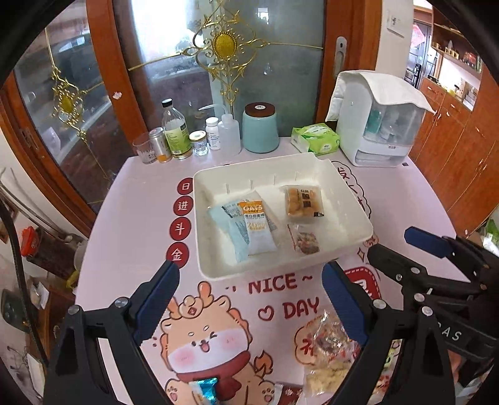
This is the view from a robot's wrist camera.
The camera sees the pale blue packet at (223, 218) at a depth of 39.7 cm.
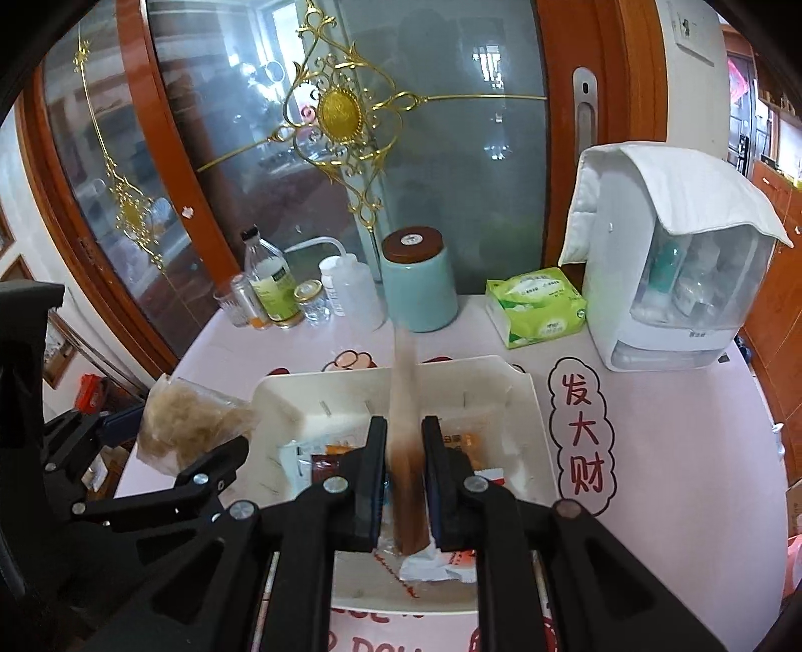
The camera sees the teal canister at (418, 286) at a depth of 41.7 cm.
